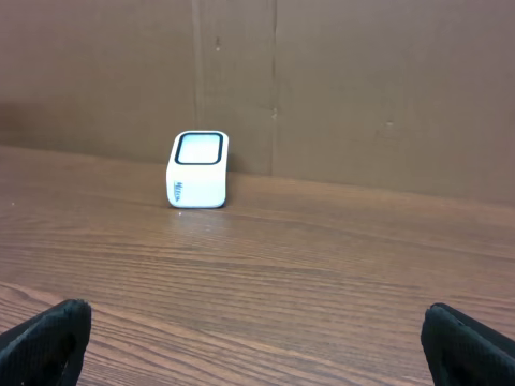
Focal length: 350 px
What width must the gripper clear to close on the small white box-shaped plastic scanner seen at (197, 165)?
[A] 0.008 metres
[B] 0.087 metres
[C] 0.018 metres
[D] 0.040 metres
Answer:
B
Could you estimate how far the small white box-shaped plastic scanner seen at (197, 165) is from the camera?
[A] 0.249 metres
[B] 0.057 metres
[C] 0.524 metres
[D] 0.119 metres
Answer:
C
